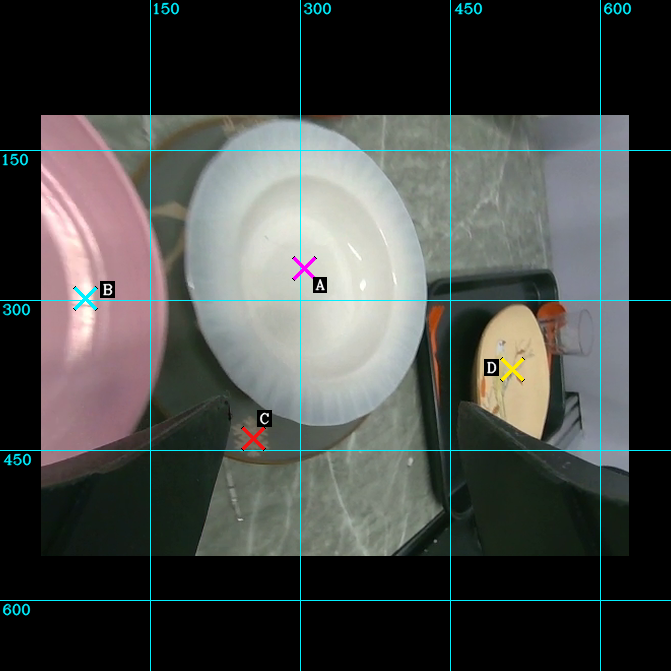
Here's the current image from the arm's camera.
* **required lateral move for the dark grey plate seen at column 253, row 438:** Left.
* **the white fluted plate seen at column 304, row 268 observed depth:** 268mm.
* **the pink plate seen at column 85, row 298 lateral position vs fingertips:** Left: 110mm.
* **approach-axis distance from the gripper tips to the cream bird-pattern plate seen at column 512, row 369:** 239mm.
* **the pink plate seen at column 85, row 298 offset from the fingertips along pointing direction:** 44mm.
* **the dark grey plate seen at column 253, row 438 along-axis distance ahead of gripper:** 35mm.
